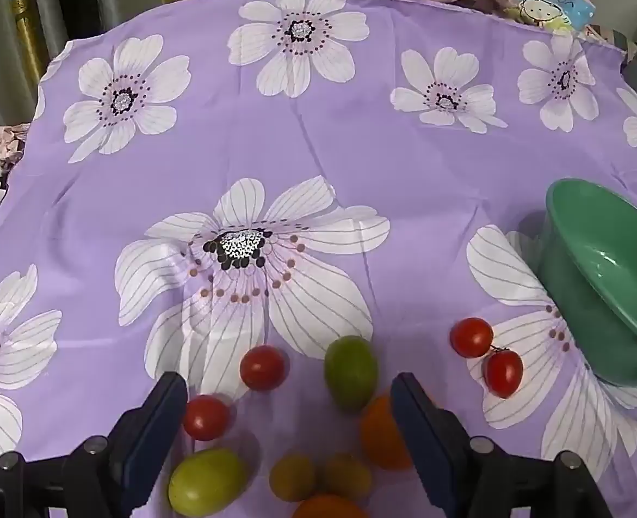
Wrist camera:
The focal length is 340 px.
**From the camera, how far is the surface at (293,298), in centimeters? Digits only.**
24.7

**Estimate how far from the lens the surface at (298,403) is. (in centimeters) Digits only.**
19.3

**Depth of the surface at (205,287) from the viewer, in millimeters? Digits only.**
238

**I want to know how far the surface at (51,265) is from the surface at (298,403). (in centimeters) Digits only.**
28.3

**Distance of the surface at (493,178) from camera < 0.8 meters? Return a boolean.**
true

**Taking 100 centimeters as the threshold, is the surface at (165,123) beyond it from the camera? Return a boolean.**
false

